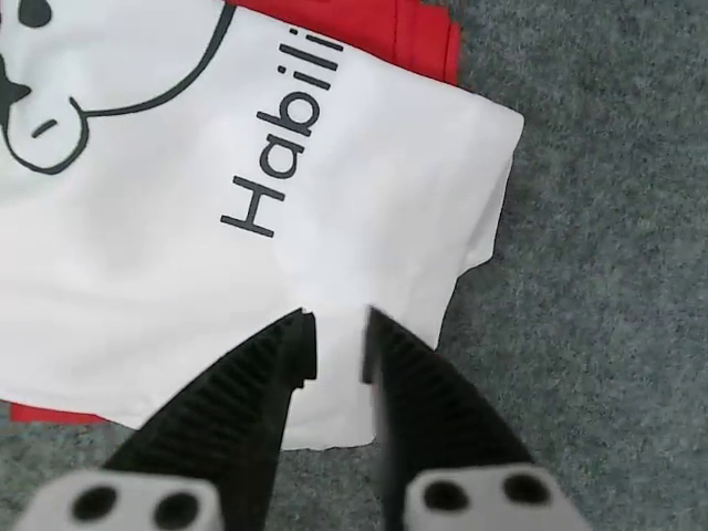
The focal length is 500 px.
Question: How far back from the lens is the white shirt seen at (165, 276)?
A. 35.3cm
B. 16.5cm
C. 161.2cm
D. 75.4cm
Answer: B

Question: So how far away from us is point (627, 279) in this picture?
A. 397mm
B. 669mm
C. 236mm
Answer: C

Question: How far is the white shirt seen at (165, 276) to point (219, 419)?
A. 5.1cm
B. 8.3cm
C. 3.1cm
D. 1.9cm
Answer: B

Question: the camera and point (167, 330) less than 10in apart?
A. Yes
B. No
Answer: A

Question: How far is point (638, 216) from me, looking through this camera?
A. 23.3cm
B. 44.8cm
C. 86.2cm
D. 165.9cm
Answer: A

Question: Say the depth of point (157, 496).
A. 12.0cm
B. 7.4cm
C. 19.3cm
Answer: B

